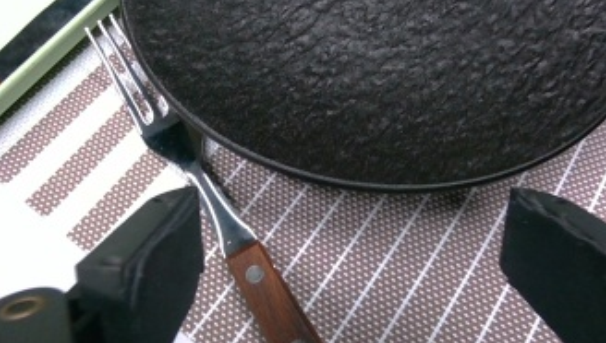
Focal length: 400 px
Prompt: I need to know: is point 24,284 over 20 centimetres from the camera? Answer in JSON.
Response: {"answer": false}

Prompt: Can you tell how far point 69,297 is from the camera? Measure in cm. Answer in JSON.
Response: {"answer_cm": 6.5}

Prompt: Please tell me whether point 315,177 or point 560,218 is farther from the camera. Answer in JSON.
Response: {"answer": "point 315,177"}

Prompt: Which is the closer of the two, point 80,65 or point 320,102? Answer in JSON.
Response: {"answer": "point 320,102"}

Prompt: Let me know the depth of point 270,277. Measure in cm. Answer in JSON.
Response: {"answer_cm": 12.7}

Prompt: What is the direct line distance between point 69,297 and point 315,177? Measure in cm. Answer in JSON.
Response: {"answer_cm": 7.5}

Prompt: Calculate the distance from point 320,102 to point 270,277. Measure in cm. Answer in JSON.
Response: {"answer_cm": 6.5}

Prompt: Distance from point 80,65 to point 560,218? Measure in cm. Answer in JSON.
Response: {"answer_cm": 18.3}

